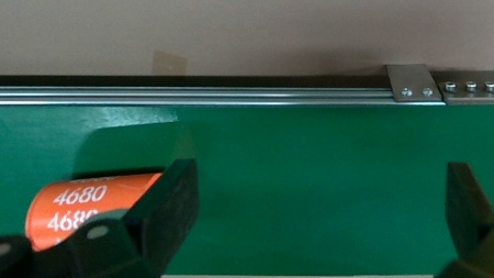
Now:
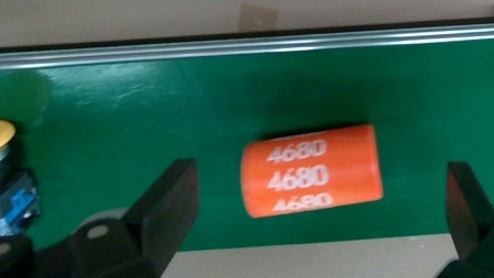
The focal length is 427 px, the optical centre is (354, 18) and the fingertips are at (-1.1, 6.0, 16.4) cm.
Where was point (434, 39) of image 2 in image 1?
[304, 102]
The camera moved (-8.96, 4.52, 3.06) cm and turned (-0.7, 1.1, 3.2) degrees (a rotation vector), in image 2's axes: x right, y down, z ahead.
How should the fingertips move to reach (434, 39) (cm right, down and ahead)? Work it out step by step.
In image 1: (304, 102)
Lens distortion: small
Corrected for the turn = (304, 102) rotated by (0.7, -1.1, -3.2) degrees = (300, 100)
Parallax in x = 300 - 434 = -134 px
Pixels from centre = 300 - 354 = -54 px
Depth = (focal length * move right - pixels from centre * move ahead) / parallax = (427 * (-8.96) - (-54) * 3.06) / (-134) = (-3825.92 - (-165.24)) / (-134) = -3660.68 / (-134) = 27.3 cm
Right of the camera = (x - centre x) * depth / focal length = (434 - 354) * 27.3 / 427 = 5.1 cm
Down from the camera = (y - centre y) * depth / focal length = (39 - 18) * 27.3 / 427 = 1.3 cm
Offset = (right, down, depth) - fingertips = (5.1, 1.3, 27.3) - (-1.1, 6.0, 16.4) = (6.2, -4.7, 10.9) cm
Between the fingers? no
